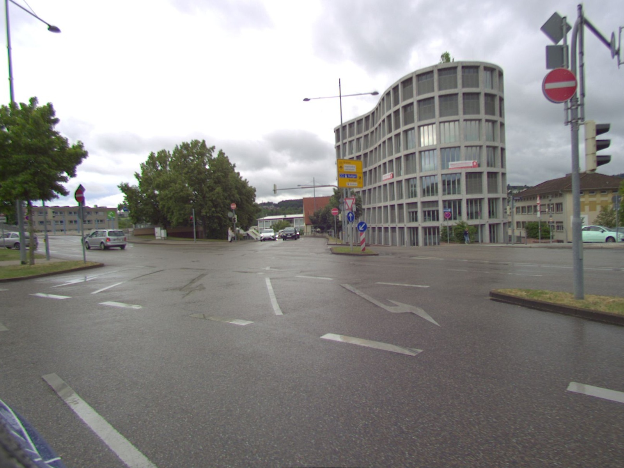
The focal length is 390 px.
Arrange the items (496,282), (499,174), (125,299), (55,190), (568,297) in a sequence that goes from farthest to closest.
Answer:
(499,174) → (55,190) → (496,282) → (125,299) → (568,297)

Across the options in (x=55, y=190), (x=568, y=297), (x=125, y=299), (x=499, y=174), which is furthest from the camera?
(x=499, y=174)

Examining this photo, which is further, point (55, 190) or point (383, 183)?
point (383, 183)

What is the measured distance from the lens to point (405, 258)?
59.2ft

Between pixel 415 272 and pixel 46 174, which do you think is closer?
pixel 415 272

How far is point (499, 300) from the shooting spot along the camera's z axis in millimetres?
7642

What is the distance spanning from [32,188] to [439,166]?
160 feet

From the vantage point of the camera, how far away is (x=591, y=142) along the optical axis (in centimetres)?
654

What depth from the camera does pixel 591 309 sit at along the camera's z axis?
5.99 m

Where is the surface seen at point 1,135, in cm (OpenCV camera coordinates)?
(-1191, -367, 1553)

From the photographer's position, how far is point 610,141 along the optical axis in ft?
20.8

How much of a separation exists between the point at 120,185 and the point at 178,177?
929 centimetres

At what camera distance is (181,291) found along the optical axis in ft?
33.8

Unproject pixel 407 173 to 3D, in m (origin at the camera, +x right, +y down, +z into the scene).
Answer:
(14.70, -9.04, 59.10)

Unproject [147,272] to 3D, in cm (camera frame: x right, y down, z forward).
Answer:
(-626, 143, 1514)

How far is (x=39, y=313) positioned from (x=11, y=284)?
21.7ft

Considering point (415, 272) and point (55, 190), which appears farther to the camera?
point (55, 190)

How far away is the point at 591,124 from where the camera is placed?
21.4 ft

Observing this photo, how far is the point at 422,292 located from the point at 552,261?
9498mm

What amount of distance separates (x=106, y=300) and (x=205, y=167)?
44.2 m

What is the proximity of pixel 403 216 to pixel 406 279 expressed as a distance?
51.3 m

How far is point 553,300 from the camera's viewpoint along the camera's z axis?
6770mm

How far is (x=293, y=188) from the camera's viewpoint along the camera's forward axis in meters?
37.3
